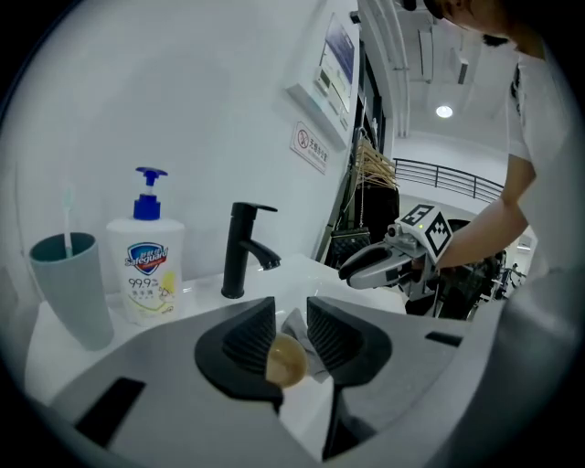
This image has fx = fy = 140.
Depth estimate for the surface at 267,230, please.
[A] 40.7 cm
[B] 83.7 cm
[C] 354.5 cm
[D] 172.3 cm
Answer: A
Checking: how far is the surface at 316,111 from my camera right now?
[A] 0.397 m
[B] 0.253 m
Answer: A
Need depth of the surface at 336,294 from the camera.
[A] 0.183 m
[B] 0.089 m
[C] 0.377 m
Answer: C
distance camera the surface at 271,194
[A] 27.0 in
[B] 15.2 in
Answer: B
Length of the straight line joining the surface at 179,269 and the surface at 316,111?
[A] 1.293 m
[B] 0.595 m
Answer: B
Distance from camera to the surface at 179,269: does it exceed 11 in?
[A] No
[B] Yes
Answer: A
